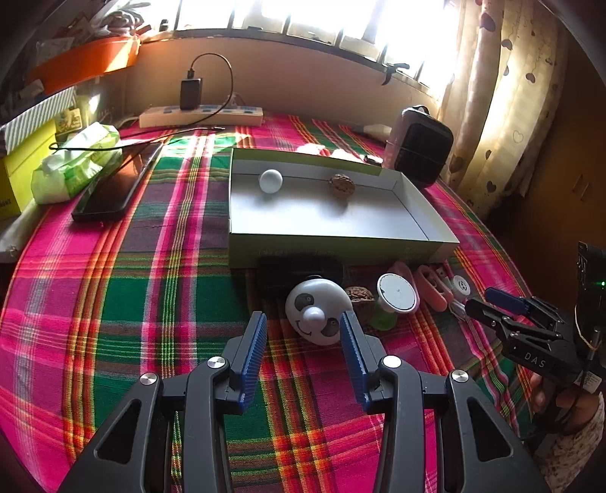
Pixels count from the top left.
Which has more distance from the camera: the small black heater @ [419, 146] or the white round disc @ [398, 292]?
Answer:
the small black heater
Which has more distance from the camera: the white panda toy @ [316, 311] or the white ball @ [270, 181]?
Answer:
the white ball
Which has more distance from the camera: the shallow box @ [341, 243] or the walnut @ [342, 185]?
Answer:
the walnut
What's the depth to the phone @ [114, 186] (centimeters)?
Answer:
about 19.8 cm
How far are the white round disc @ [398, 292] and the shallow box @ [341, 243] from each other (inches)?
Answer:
about 2.2 in
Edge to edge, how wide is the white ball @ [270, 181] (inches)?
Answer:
about 1.0 in
